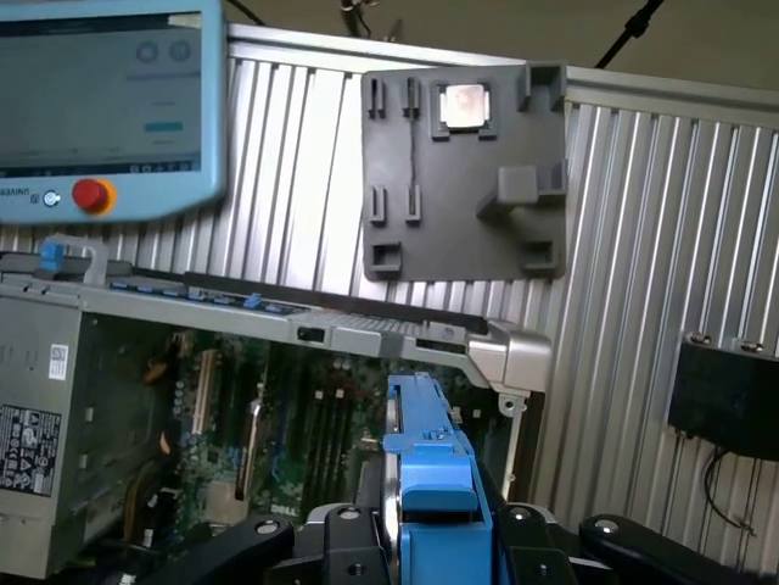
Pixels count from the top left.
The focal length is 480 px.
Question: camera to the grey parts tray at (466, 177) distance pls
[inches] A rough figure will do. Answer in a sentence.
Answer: The estimated depth of the grey parts tray at (466, 177) from the camera is 19in.

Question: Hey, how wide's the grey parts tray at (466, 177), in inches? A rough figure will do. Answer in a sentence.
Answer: The physical width of the grey parts tray at (466, 177) comes out to 8in.

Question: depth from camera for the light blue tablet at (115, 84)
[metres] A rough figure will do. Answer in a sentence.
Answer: The camera is separated from the light blue tablet at (115, 84) by 0.48m.

